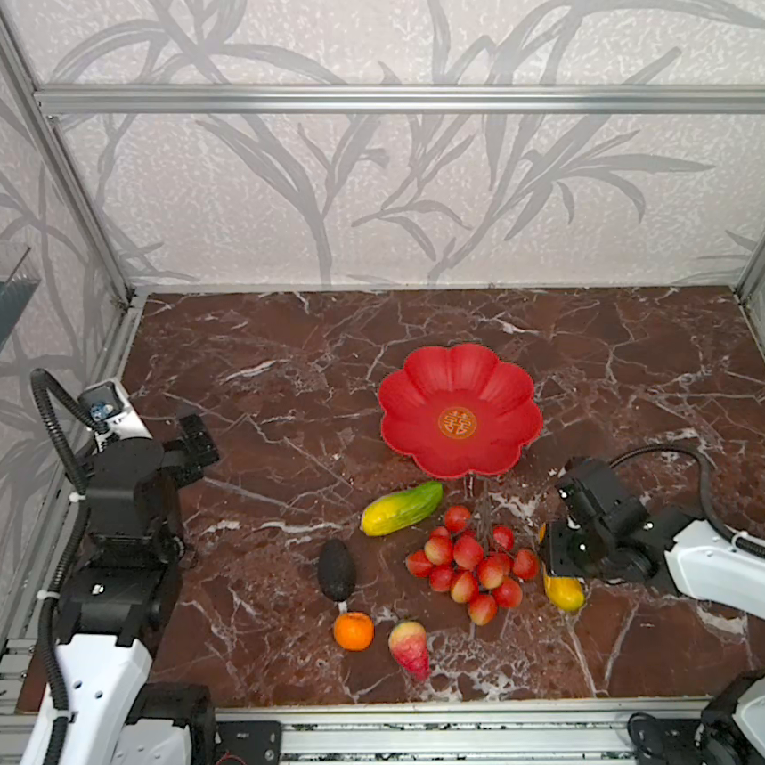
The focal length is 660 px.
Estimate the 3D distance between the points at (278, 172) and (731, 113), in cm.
72.2
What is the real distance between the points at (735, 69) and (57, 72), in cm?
98.3
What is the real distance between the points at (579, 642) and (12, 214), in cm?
98.2
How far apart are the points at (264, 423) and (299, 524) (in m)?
0.186
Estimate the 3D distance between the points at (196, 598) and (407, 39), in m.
0.821
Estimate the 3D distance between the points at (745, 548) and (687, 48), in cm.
71.4
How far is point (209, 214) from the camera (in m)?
1.150
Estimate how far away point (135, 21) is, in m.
0.891
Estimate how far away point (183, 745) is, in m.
0.636
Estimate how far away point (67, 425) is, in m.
1.102
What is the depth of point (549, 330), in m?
1.174
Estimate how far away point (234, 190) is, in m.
1.110
